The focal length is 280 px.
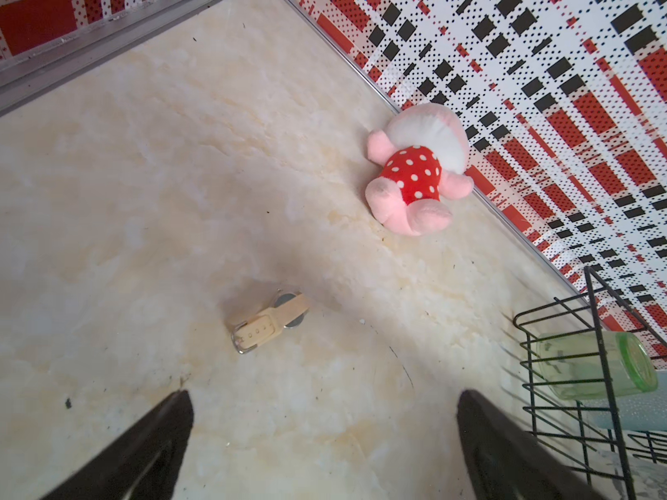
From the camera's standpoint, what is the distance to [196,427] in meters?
0.195

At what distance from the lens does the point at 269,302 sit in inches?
9.84

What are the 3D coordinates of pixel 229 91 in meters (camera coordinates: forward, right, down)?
(0.298, -0.112, -0.159)

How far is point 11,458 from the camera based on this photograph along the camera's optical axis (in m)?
0.148

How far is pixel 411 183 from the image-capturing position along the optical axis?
1.031ft

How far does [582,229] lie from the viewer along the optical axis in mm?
559

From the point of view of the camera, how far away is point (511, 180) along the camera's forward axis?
540 millimetres

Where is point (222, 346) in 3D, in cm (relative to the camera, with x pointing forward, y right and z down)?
(21.9, -8.7, 7.1)

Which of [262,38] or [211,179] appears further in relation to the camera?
[262,38]

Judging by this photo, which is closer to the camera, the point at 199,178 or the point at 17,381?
the point at 17,381

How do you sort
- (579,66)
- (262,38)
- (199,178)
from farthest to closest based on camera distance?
(579,66) > (262,38) > (199,178)

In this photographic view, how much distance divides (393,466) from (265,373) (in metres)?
0.148

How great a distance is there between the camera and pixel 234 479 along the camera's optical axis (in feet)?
0.647

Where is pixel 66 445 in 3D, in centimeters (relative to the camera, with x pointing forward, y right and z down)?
(16.0, -15.7, 10.7)

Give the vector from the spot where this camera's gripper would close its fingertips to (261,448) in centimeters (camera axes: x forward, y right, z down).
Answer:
(11.8, -5.1, 9.1)

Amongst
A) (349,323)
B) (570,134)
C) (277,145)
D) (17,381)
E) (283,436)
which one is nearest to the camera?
(17,381)

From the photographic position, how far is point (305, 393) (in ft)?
0.794

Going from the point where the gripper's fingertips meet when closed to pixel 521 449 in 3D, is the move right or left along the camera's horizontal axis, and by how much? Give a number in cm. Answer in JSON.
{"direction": "right", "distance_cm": 4.7}

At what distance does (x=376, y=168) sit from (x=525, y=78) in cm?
25.9

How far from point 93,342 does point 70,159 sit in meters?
0.129

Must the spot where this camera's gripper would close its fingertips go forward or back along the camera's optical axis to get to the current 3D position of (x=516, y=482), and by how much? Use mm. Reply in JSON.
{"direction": "back", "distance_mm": 27}

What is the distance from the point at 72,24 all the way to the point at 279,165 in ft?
0.792

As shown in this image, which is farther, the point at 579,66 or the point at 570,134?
the point at 570,134

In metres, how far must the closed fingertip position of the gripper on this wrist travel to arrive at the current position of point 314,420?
0.169

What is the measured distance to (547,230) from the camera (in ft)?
1.929

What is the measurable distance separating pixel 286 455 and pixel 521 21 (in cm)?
53.5

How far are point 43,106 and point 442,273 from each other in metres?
0.432
